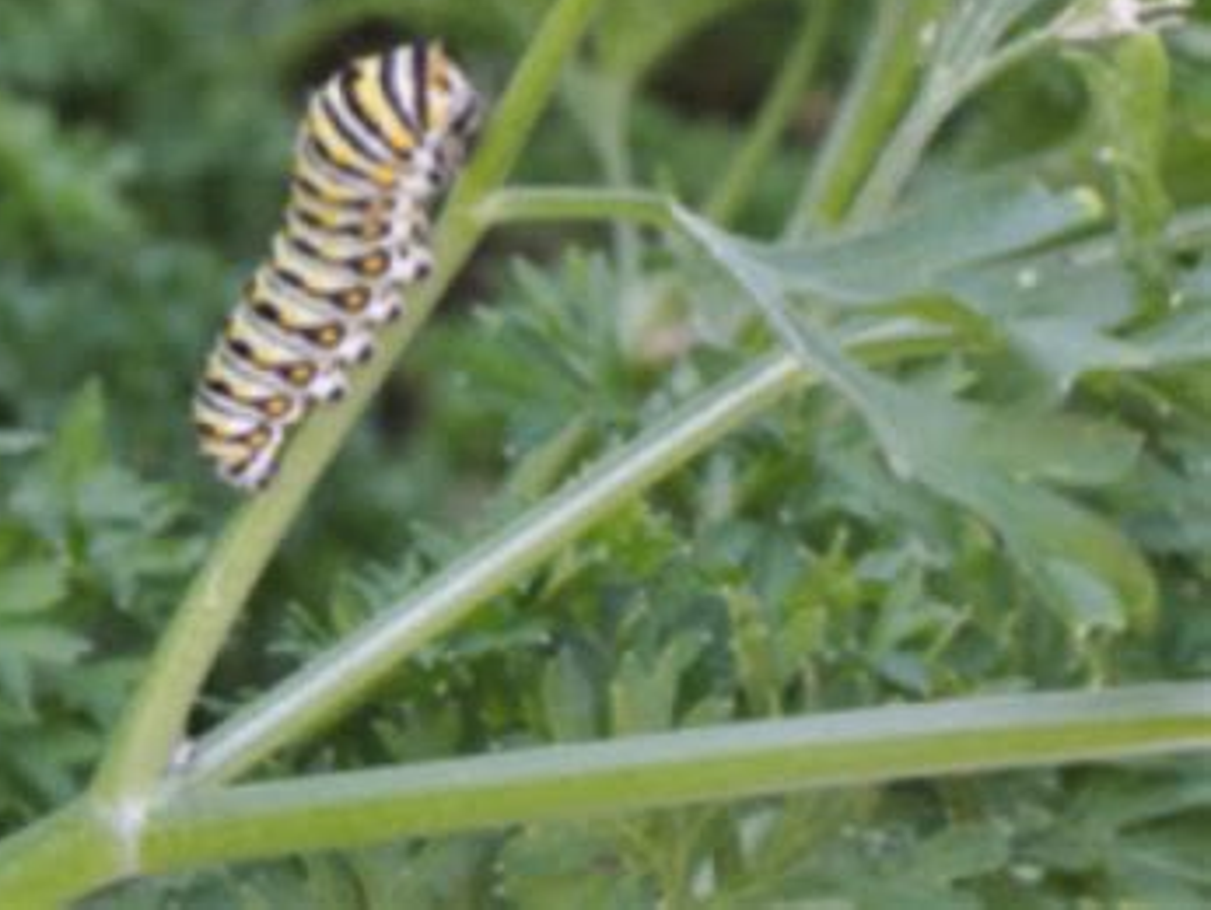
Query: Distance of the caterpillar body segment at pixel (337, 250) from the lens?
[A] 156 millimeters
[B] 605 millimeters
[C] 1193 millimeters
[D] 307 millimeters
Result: [D]
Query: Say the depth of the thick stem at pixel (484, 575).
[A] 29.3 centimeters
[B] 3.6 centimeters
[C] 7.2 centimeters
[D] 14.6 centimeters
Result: [A]
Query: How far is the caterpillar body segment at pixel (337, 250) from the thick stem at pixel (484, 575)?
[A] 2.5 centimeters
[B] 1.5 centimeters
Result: [A]
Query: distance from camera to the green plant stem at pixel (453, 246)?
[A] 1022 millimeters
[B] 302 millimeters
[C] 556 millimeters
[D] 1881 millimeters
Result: [B]
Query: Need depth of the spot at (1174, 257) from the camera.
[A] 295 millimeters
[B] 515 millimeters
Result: [A]
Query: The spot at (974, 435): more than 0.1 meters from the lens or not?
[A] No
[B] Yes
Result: [B]
